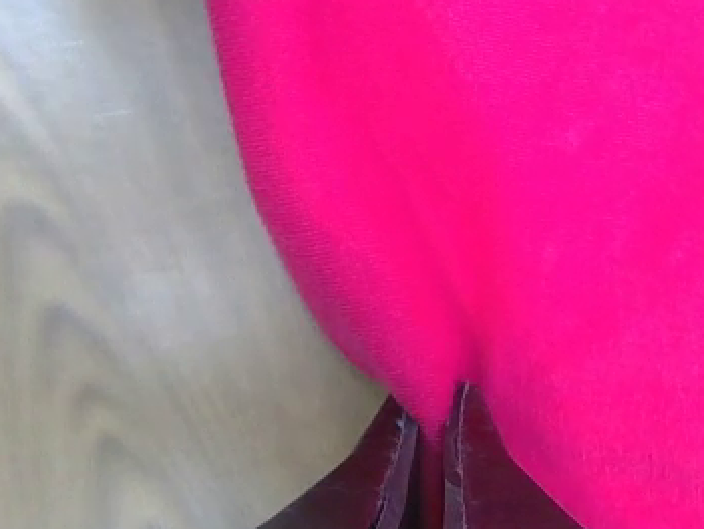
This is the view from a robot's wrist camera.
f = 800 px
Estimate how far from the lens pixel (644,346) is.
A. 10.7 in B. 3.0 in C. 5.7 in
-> C. 5.7 in
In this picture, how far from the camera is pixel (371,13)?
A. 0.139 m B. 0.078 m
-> A. 0.139 m
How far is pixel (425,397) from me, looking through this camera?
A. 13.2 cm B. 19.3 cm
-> A. 13.2 cm
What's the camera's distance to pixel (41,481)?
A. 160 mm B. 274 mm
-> A. 160 mm
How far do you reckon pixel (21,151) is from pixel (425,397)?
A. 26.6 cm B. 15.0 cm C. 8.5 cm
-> C. 8.5 cm
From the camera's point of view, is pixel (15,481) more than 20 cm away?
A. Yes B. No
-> B. No
